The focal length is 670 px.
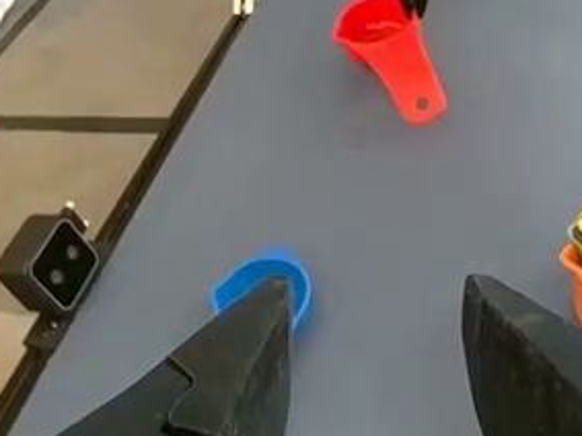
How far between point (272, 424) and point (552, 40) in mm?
508

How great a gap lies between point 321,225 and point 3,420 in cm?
22.6

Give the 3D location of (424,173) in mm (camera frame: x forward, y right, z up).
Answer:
(453, 91, 30)

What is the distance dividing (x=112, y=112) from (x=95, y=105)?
115mm

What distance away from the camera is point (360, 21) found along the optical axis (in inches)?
20.67

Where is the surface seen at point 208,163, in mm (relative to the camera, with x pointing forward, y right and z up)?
(526, -63, 42)

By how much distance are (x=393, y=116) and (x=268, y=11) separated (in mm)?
229

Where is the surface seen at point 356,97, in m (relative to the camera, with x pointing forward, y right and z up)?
(0.532, 0.053, 0.096)

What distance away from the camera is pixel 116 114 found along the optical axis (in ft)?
8.425

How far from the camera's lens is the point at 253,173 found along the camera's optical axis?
19.73 inches

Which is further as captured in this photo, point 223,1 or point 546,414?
point 223,1

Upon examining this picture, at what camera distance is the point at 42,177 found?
2427mm

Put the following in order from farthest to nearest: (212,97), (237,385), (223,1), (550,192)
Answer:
(223,1) > (212,97) > (550,192) > (237,385)

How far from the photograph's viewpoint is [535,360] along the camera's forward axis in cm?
7.9

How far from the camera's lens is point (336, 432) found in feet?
1.142

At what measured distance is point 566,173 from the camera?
41.8 centimetres

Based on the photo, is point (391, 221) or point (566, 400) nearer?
point (566, 400)

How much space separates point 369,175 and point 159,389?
40.7cm

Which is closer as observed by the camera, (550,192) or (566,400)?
(566,400)

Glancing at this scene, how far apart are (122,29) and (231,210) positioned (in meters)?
2.781

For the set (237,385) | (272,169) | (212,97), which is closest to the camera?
(237,385)

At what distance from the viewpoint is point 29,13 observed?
3.421 m

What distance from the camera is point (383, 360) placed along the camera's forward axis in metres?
0.367
